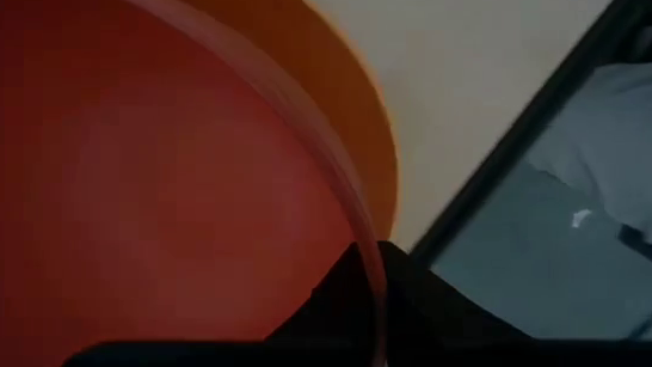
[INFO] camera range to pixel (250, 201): 13.2 centimeters
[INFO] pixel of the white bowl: No white bowl in view
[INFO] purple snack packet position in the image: Purple snack packet not found
